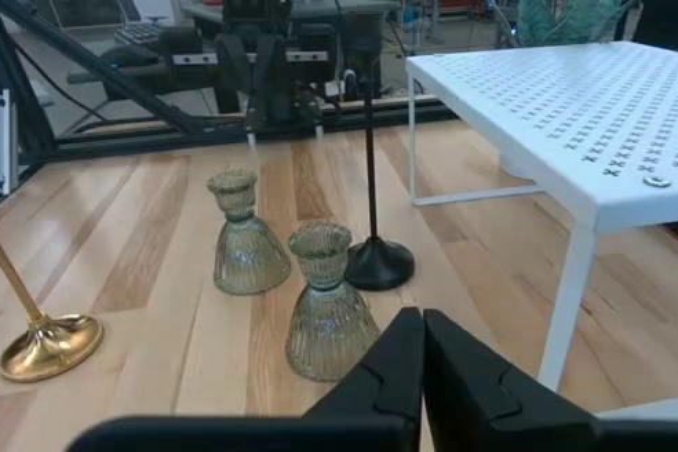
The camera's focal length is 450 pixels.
Q1. The slim black stemmed holder at pixel (381,269) remains still. In the picture, must the gold holder at pixel (58,342) travel down or up to get to it?
A1. Up

Q2. right or left: which way should the gold holder at pixel (58,342) be moved, in this photo, to come into line with the gripper?
A2. Right

Q3. Toward the gold holder at pixel (58,342): must the slim black stemmed holder at pixel (381,269) shift left or right in the frame?
A3. Left

